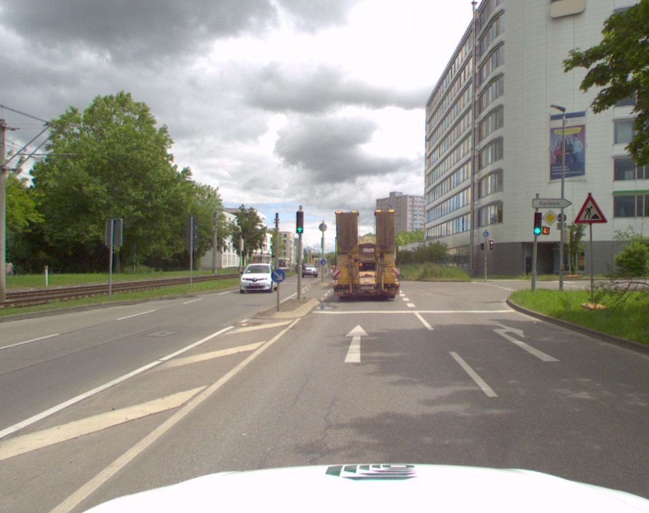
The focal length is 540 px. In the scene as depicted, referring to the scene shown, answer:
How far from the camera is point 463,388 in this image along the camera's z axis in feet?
21.1

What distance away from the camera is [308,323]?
1365 centimetres

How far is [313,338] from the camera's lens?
433 inches

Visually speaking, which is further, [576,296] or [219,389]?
[576,296]

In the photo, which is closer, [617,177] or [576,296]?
[576,296]

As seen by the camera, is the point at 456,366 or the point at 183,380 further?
the point at 456,366

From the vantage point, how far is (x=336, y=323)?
1365 cm

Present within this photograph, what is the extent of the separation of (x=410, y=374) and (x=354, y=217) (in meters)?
13.4

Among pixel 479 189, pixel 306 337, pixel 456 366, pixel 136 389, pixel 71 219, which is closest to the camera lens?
pixel 136 389

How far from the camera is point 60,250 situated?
206 ft

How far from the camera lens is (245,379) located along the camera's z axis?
283 inches

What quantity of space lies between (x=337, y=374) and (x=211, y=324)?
24.2 ft

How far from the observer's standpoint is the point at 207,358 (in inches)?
352

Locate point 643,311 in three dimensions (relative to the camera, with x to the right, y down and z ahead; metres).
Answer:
(6.93, 1.18, 11.31)

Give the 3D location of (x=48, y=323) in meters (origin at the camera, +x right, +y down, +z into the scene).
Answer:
(-7.16, 1.73, 14.81)

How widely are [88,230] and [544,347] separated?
158 feet

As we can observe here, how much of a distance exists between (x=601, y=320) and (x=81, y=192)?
53.1 metres

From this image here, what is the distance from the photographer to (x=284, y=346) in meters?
10.0

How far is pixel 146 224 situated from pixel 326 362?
4889 centimetres

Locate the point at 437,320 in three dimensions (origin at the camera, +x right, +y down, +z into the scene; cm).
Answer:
(295, 164, 1385)

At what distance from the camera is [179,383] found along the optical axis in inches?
284

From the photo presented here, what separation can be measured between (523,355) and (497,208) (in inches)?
1959

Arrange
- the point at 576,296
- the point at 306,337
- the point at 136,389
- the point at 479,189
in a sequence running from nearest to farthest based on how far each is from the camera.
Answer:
1. the point at 136,389
2. the point at 306,337
3. the point at 576,296
4. the point at 479,189
